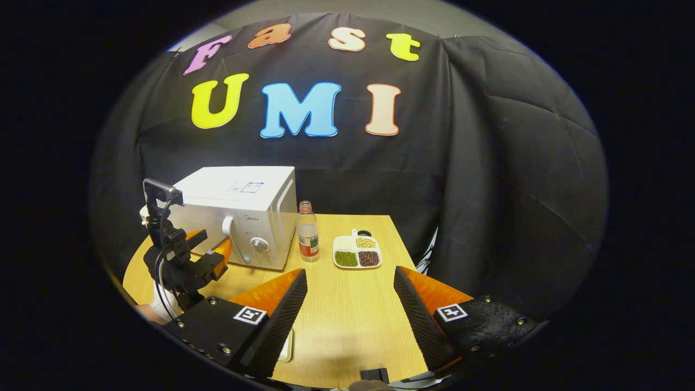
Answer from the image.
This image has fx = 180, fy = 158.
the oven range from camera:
32.6 cm
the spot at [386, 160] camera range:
81.1 cm
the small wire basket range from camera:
not in this picture
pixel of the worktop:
[347, 304]
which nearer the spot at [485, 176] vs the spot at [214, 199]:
the spot at [214, 199]
